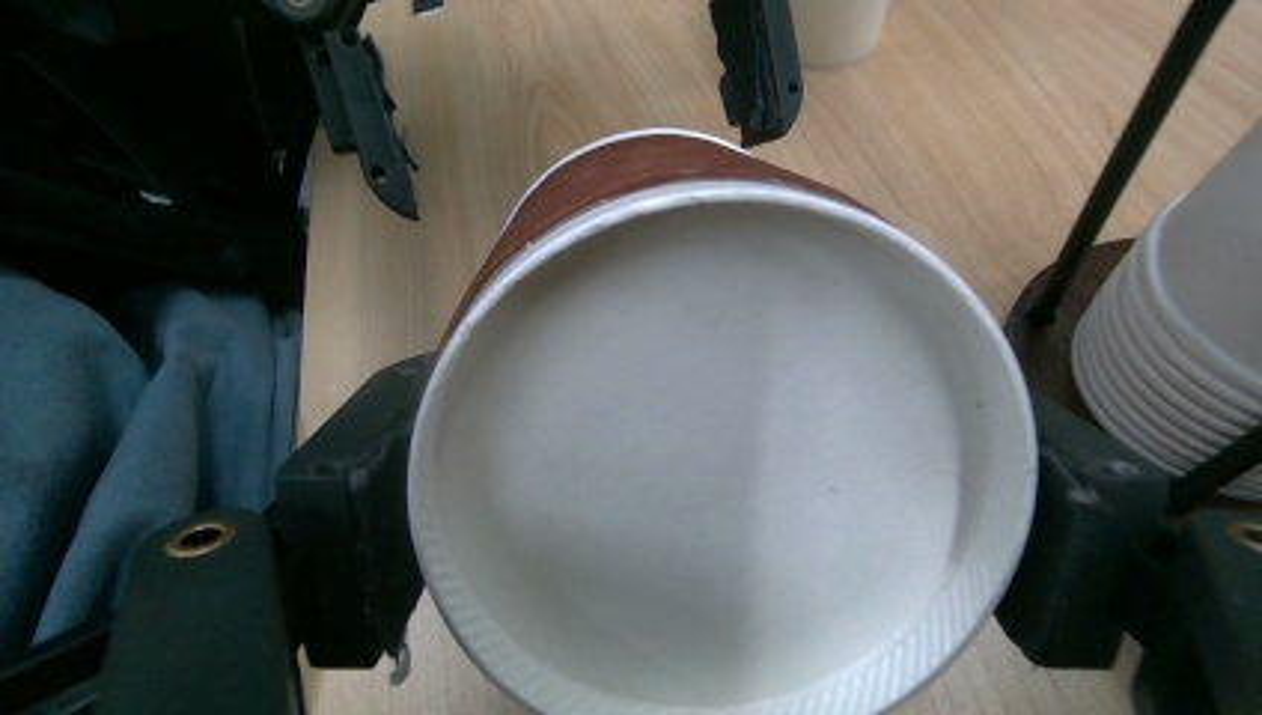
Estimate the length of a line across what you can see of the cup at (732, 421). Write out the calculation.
Real size ≈ 6.5 cm
Edges: (415, 421), (1031, 421)
Size in the image = 1031 - 415 = 616 px
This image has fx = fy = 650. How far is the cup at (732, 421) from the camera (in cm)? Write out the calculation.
Depth = focal length * real size / size in the image = 650 * 6.5 / 616 = 6.9 cm
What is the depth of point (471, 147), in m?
0.322
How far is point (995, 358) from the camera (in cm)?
6.7
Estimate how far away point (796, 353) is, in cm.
6.9
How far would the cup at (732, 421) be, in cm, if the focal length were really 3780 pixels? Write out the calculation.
Depth = focal length * real size / size in the image = 3780 * 6.5 / 616 = 39.9 cm
